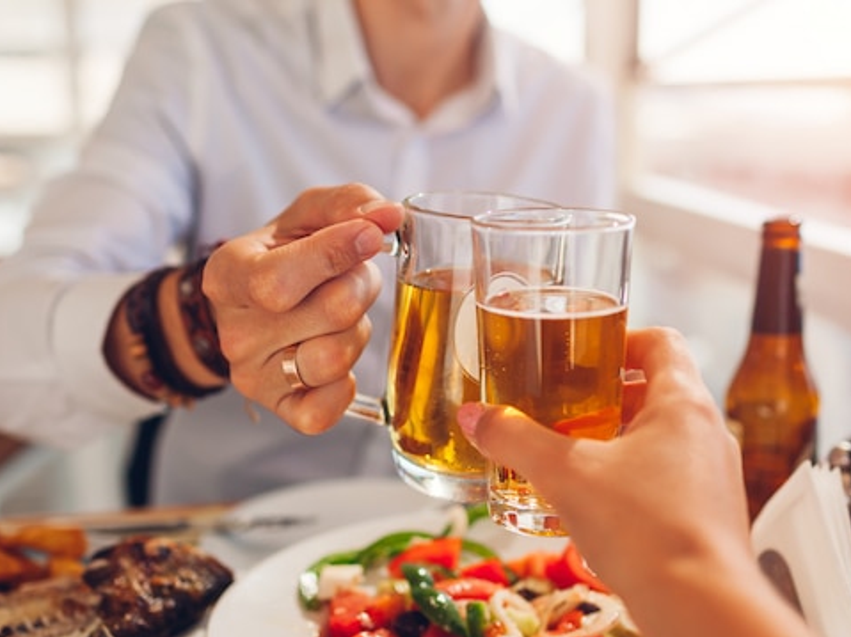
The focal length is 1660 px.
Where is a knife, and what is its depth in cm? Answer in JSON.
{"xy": [198, 526], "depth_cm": 107.3}
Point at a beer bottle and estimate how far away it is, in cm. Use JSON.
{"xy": [775, 373], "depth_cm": 100.9}
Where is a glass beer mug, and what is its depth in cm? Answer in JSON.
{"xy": [436, 346], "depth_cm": 79.0}
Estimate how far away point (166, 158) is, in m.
1.307
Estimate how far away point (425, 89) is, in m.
1.398
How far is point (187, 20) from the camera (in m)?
1.339
